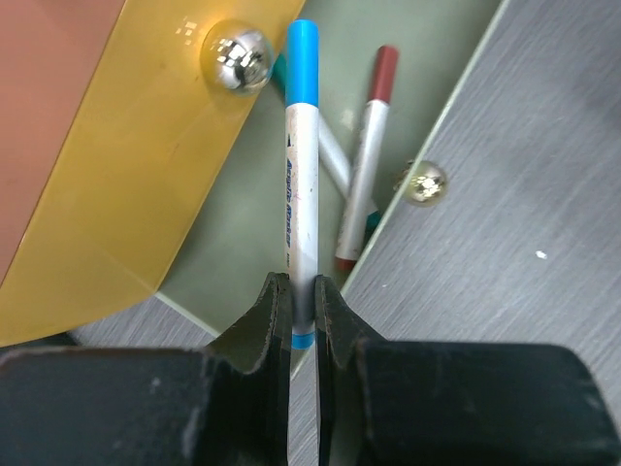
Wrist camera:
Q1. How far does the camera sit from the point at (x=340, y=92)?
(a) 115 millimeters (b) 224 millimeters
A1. (b) 224 millimeters

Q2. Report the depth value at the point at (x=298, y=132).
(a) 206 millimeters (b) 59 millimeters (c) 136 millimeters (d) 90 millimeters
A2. (c) 136 millimeters

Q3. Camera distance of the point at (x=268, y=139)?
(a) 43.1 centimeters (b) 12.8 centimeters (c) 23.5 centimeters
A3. (c) 23.5 centimeters

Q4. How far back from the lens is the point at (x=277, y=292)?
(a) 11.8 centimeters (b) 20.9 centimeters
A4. (a) 11.8 centimeters

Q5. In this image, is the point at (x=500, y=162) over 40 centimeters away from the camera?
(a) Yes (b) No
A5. (b) No

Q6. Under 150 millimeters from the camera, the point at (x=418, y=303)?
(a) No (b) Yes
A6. (a) No

